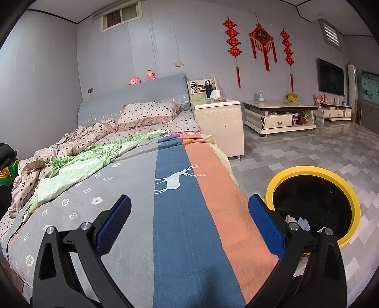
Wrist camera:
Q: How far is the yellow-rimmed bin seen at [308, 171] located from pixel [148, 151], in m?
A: 0.70 m
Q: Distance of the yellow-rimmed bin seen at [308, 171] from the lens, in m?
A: 0.32 m
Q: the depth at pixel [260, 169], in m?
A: 1.26 m
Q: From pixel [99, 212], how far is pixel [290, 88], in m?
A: 3.33 m
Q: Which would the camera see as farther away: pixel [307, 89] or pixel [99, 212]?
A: Pixel [307, 89]
